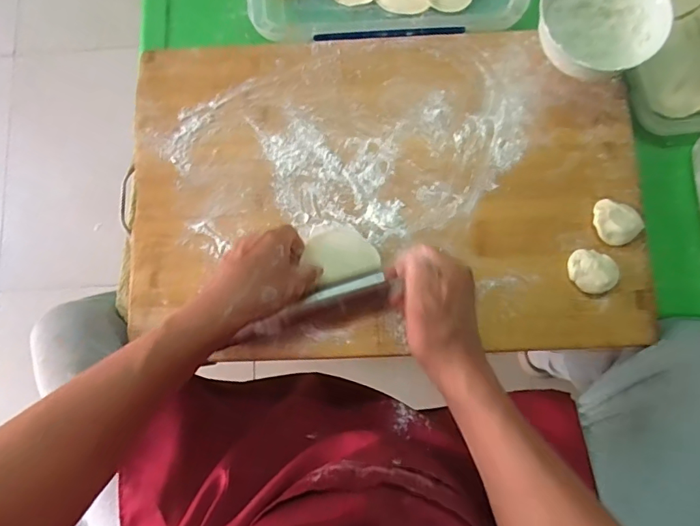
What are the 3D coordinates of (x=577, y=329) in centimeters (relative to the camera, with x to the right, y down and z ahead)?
(24.7, 7.2, 51.4)

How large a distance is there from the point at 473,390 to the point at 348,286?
0.177m

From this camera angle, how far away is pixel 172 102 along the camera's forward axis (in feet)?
1.866

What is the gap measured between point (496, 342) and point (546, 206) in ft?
0.550

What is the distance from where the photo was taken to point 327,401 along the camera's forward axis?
2.040ft

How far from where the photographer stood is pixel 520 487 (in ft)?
1.093

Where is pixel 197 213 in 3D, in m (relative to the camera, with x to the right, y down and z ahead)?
(-0.177, -0.057, 0.549)

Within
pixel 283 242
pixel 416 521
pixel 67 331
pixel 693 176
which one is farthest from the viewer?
pixel 693 176

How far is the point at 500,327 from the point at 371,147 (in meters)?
0.254

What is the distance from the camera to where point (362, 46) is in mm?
574

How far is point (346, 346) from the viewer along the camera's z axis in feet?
1.722

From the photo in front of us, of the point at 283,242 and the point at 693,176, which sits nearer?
the point at 283,242

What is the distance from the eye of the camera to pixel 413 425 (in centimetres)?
56.9

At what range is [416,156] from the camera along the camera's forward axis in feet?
1.812

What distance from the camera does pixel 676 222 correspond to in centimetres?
58.4

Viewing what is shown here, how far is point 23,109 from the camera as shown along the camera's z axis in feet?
3.440

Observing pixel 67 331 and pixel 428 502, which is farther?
pixel 67 331

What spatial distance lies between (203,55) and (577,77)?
44.9cm

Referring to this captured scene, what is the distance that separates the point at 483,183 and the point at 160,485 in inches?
18.33

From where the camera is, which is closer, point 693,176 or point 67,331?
point 67,331

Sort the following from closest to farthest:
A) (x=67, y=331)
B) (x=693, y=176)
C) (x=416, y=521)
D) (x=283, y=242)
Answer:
(x=416, y=521) < (x=283, y=242) < (x=67, y=331) < (x=693, y=176)

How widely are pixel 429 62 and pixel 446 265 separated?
0.950ft

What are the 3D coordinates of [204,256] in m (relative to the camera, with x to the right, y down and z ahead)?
(-0.166, -0.008, 0.542)
